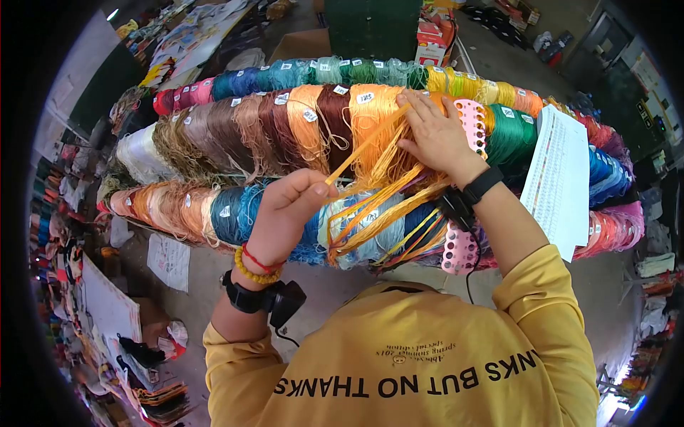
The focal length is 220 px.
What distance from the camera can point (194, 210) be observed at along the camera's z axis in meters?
0.335

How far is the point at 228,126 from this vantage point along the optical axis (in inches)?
13.30

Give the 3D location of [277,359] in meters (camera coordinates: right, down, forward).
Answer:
(-0.120, 0.207, 0.258)

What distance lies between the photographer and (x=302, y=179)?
21.0 cm

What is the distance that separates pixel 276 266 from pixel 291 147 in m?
0.252

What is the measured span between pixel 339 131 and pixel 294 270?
1208 mm

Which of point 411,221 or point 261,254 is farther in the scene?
point 411,221

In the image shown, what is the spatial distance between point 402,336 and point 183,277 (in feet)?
6.019

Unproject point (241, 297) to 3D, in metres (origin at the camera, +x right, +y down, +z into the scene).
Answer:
(-0.137, 0.092, 0.217)

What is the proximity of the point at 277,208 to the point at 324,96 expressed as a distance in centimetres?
23.2

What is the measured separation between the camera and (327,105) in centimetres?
31.8

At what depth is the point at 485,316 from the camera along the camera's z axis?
0.666 ft

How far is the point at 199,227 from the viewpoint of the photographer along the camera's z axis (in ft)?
1.172

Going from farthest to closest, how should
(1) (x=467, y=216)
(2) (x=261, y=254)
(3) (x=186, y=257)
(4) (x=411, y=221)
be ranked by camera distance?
(3) (x=186, y=257)
(4) (x=411, y=221)
(1) (x=467, y=216)
(2) (x=261, y=254)

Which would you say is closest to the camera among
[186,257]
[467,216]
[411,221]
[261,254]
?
[261,254]

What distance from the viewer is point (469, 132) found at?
315 millimetres

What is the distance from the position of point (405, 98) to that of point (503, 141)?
0.677 ft

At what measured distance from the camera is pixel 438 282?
138.0cm

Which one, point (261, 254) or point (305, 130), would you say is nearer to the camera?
point (261, 254)

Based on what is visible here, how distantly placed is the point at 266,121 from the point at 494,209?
1.272ft

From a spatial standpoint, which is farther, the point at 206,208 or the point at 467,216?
the point at 206,208

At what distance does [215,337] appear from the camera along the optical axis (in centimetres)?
21.7

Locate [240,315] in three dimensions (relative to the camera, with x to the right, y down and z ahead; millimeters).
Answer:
(-152, 123, 230)
